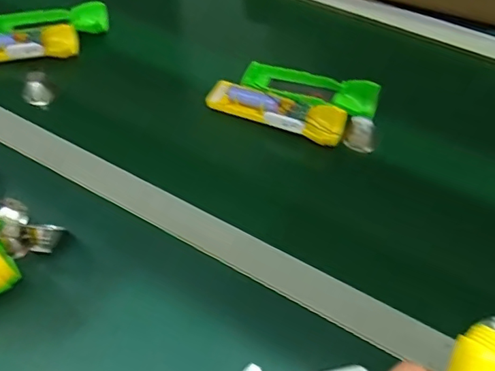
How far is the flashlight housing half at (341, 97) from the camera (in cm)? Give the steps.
Edges: (240, 79), (378, 102)
True span ≈ 17.1 cm
Span in the image = sqrt((378 - 240)^2 + (102 - 79)^2) = 140 px
Focal length ≈ 510 px
Distance from the camera = focal length * true span / span in the image = 510 * 17.1 / 140 = 62.3 cm
